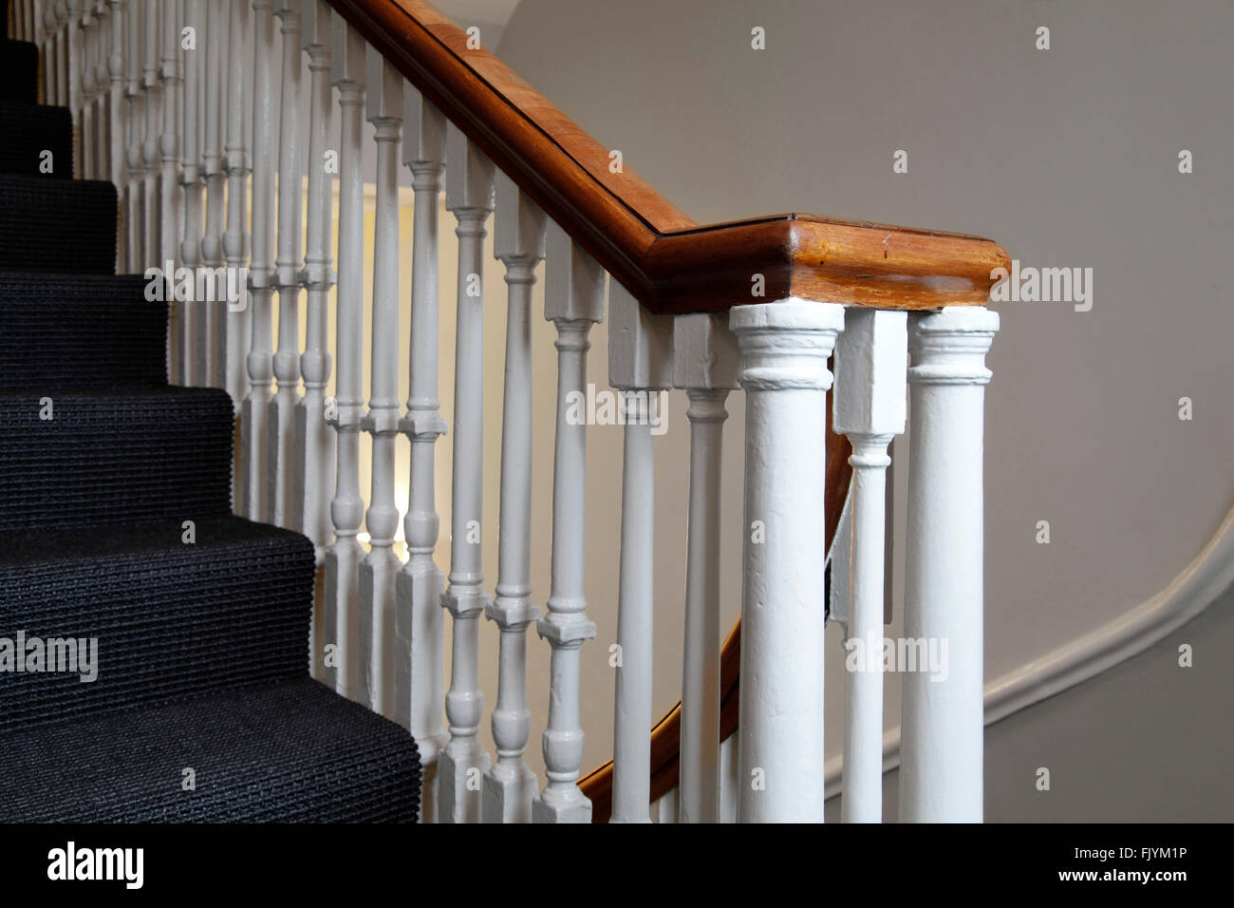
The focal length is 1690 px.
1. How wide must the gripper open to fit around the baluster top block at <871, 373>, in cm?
about 5.3 centimetres
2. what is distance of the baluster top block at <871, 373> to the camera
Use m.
about 1.299 metres
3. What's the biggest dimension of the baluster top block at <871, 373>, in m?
about 0.095 metres
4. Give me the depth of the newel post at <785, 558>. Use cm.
about 126.1 centimetres
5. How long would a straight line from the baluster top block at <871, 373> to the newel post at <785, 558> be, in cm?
about 16.1 centimetres
